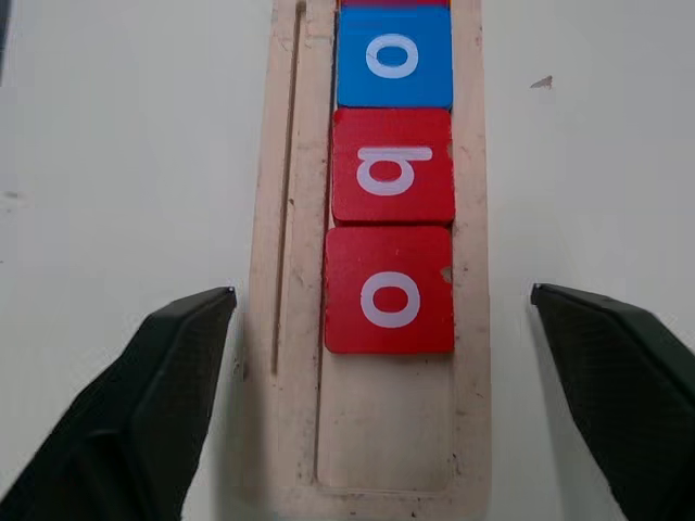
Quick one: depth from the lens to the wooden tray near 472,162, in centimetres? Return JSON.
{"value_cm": 12.0}

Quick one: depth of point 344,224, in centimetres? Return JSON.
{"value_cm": 11.1}

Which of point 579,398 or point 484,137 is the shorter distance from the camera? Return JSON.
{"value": "point 579,398"}

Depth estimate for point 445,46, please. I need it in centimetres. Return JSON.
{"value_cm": 12.1}

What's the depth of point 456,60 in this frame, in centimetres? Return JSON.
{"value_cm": 12.6}

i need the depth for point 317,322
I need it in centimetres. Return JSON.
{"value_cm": 10.9}

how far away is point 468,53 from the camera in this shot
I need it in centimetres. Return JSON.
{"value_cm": 12.8}

